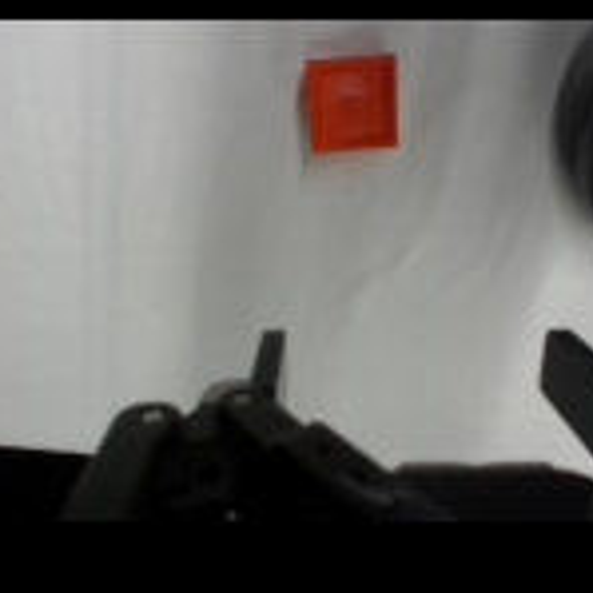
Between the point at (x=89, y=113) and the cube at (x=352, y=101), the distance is 19 centimeters.
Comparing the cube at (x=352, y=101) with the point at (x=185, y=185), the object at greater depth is the point at (x=185, y=185).
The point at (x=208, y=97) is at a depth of 34 centimeters.
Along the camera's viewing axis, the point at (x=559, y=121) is 33 centimeters out.
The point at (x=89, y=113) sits 36 centimeters from the camera.
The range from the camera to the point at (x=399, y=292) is 39 centimeters.
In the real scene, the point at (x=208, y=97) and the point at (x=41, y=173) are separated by 14 centimeters, point to point.
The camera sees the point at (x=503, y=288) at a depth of 38 centimeters.
